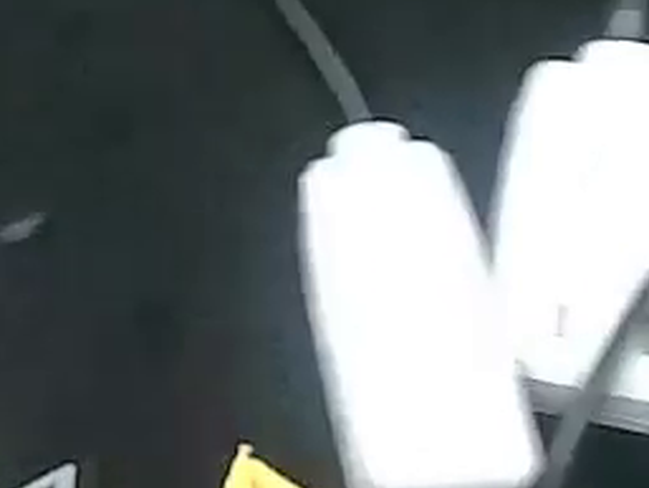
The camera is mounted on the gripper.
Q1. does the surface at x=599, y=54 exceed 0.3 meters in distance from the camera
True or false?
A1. false

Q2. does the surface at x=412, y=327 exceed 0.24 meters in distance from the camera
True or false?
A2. false

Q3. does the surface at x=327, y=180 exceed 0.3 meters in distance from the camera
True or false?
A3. false

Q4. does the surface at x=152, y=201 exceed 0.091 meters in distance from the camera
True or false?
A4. true

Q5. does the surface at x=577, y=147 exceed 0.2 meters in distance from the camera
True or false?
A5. false

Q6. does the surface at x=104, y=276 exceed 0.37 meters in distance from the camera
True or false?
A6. false

